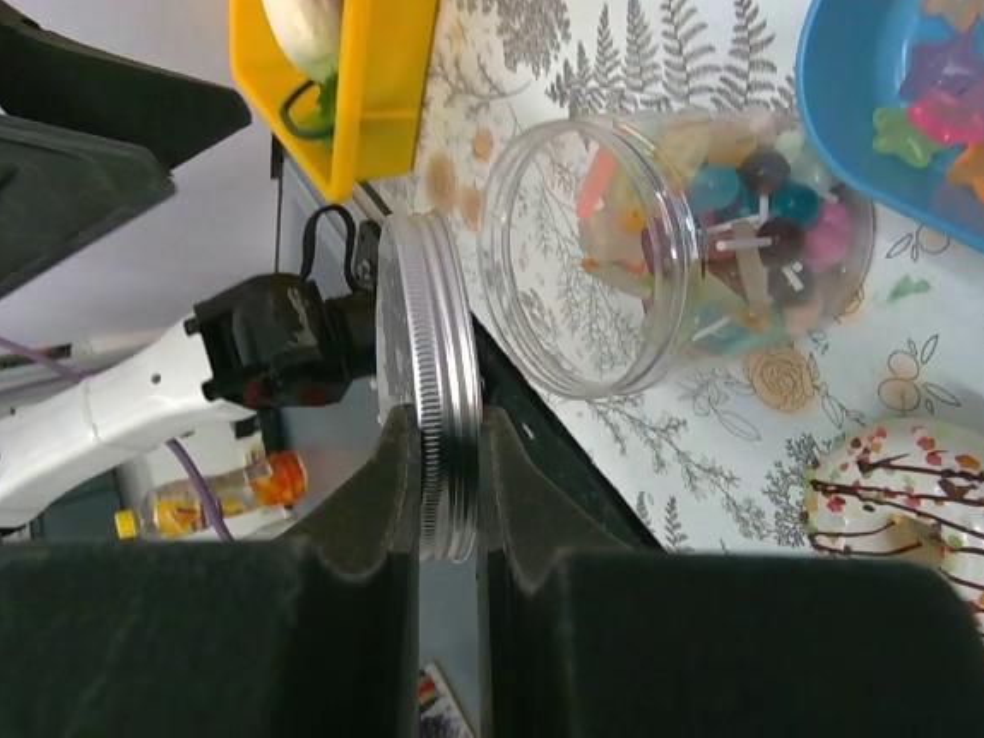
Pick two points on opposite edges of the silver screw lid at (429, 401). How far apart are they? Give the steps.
Real size ≈ 7.3 cm
Endpoints: (412, 215), (444, 557)
Size in pixels = √((444 − 412)² + (557 − 215)²) = 343 px
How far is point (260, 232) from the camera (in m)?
0.760
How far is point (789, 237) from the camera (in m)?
0.199
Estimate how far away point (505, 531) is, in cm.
8.1
